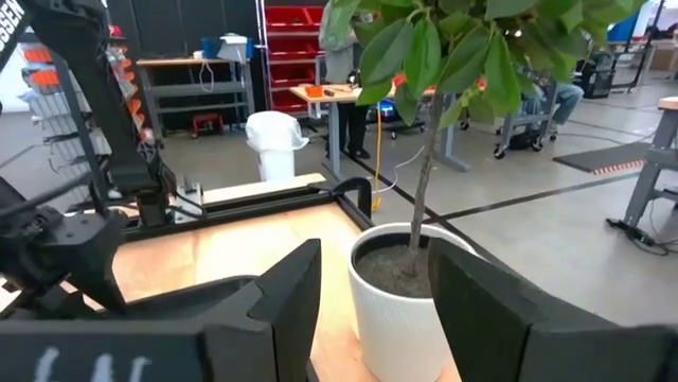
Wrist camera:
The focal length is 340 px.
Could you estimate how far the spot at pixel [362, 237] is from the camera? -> ~37.6 cm.
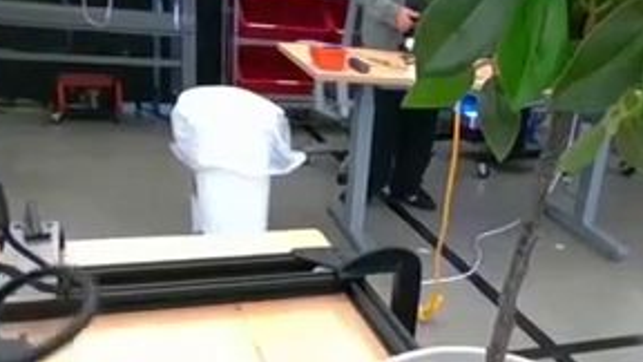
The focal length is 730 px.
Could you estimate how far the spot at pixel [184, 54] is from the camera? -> ~452.9 cm.
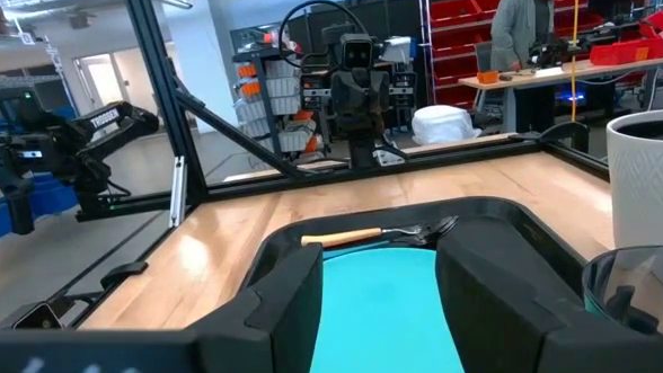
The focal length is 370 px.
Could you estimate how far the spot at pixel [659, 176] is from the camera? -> ~28.1 cm.
